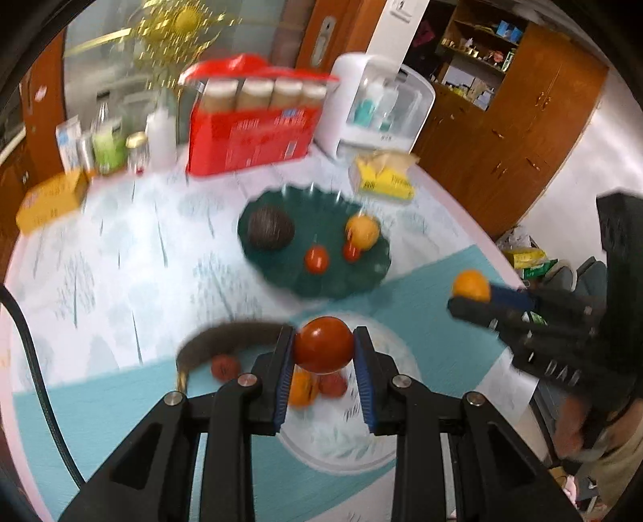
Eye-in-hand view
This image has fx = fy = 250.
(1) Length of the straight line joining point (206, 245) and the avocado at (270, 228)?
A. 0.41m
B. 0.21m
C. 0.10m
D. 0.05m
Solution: C
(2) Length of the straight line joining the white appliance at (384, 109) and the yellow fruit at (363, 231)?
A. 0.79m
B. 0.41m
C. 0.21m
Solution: B
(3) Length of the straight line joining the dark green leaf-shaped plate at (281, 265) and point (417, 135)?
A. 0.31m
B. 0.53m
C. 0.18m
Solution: B
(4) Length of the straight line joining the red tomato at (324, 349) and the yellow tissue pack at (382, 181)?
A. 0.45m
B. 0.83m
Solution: A
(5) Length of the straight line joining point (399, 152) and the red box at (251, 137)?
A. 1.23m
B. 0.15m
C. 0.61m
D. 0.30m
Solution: D
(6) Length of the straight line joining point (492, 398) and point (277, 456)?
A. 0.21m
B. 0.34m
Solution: B
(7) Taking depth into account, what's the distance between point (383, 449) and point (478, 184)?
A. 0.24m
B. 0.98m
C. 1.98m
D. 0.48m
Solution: C
